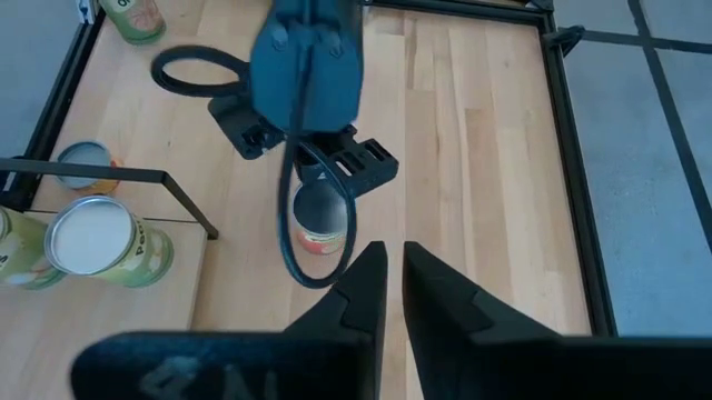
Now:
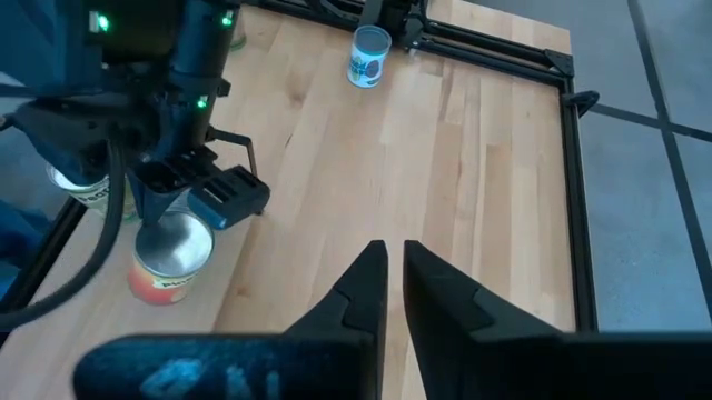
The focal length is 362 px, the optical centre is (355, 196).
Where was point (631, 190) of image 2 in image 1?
[618, 118]
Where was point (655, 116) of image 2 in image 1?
[636, 32]
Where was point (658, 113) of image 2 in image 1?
[638, 30]
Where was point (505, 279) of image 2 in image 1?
[504, 263]
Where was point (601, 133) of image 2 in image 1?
[583, 63]
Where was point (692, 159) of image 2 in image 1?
[676, 74]
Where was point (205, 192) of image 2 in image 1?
moved
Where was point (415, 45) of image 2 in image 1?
[367, 1]
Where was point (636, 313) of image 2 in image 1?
[634, 243]
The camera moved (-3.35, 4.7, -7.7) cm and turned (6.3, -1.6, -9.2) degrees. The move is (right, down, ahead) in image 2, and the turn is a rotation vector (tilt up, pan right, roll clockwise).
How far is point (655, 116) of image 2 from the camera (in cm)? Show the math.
In image 1: (636, 32)
Lens distortion: small
With the camera's turn undone = (636, 32) rotated by (-6.3, 1.6, 9.2) degrees = (661, 121)
Disparity in x = 661 - 655 = 6 px, too small to triangulate
Estimated depth ~ 195.3 cm
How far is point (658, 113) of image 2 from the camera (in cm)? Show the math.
In image 1: (638, 30)
Lens distortion: small
With the camera's turn undone = (638, 30) rotated by (-6.3, 1.6, 9.2) degrees = (664, 119)
Disparity in x = 664 - 658 = 6 px, too small to triangulate
Estimated depth ~ 196.6 cm
